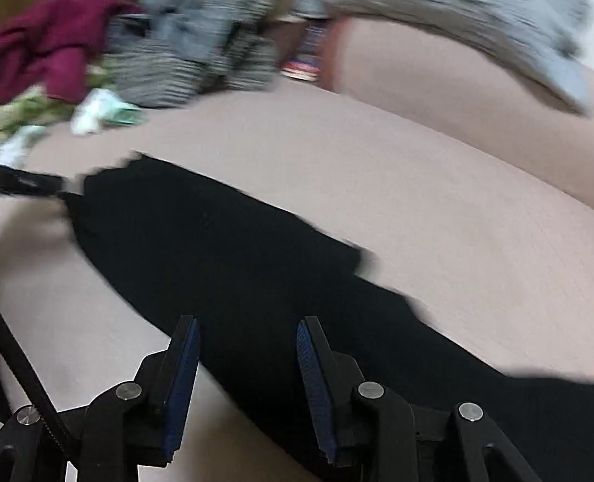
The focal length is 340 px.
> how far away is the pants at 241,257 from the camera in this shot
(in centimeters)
27.8 cm
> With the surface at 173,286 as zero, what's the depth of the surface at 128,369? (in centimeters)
-5.0 cm
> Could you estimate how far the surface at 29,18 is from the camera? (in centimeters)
39.4 cm
